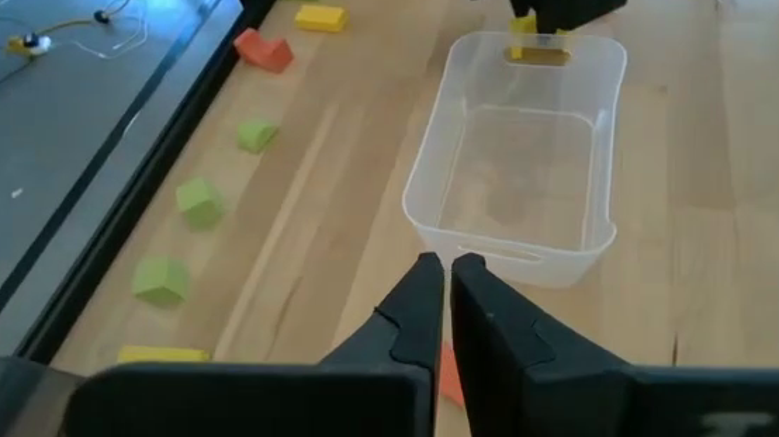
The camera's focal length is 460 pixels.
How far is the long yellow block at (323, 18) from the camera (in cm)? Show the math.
Physical size ≈ 6.7 cm
Endpoints: (295, 18), (346, 18)
Apparent size = 346 − 295 = 51 px
Depth = focal length × physical size ÷ apparent size = 460 × 6.7 ÷ 51 = 60.4 cm
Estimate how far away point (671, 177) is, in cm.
37.8
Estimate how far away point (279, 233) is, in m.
0.416
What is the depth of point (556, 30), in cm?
39.0
